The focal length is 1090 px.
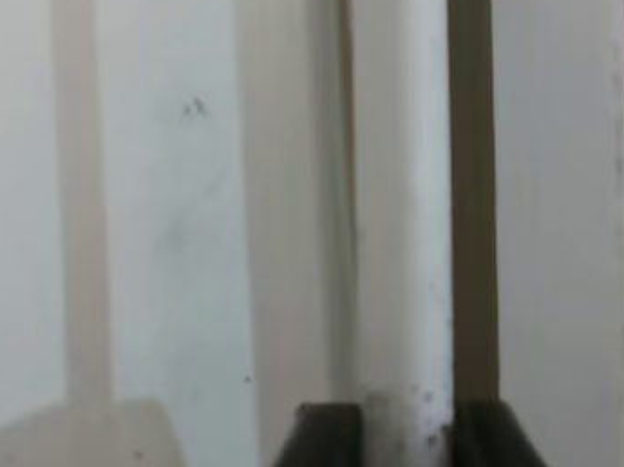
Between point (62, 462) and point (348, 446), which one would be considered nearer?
point (348, 446)

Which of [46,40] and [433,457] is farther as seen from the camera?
[46,40]

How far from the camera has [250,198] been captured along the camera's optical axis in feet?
0.554

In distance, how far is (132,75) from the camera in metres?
0.158

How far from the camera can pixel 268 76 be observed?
172mm

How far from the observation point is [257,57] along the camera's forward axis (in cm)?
17.1

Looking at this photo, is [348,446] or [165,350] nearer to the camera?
[348,446]

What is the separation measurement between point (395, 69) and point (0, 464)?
0.250 feet

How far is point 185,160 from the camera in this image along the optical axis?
0.533 ft

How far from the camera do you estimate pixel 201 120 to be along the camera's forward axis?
0.164 meters

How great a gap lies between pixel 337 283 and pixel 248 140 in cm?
2.8

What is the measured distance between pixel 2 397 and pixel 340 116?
0.070 metres

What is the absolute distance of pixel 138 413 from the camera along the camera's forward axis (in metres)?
0.156

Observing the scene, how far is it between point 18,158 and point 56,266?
0.015 m

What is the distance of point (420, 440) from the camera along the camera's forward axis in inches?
4.07

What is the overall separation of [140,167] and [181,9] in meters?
0.025

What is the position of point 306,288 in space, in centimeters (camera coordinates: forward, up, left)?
(17.5, -0.9, 0.1)

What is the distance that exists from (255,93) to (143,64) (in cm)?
1.9

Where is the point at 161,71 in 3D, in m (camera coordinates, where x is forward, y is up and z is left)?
(0.161, 0.024, 0.022)

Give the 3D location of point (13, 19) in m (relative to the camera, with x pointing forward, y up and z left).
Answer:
(0.148, 0.029, 0.040)

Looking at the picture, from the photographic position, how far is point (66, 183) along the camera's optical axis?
0.497 ft
